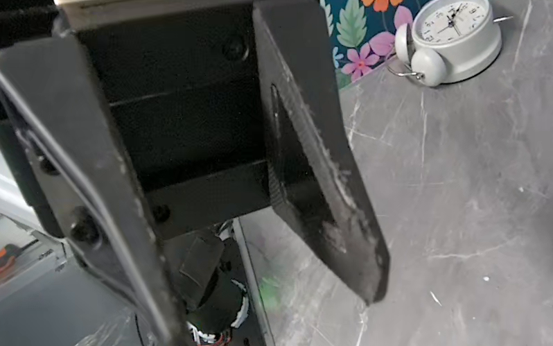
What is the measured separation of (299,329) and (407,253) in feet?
0.456

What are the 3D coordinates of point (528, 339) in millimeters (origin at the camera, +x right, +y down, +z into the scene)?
(219, 135, 371)

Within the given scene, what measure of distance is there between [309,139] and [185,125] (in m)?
0.050

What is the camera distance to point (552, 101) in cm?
51.5

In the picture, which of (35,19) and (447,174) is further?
(447,174)

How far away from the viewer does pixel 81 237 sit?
0.137m

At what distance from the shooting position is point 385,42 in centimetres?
76.6

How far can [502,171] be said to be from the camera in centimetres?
48.9

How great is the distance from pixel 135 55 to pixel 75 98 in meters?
0.028

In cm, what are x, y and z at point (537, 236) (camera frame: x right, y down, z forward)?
(25.3, 5.8, 42.3)

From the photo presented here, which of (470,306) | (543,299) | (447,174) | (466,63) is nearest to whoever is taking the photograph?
(543,299)

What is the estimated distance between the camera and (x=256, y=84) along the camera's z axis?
154 millimetres

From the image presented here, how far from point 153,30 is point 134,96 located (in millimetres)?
18

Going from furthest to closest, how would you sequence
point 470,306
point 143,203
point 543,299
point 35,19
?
point 470,306
point 543,299
point 35,19
point 143,203

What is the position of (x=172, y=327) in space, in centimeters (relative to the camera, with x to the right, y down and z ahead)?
(-1.8, 2.7, 8.6)

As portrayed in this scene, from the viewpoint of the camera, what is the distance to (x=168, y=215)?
15.9 cm

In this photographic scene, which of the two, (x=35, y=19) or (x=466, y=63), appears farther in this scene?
(x=466, y=63)

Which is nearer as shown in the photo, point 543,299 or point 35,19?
point 35,19

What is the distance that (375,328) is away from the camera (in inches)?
17.57

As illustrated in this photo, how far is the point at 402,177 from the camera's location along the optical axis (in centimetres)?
55.1

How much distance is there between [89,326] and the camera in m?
0.639

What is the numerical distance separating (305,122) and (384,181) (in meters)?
0.458

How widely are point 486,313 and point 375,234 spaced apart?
13.88 inches
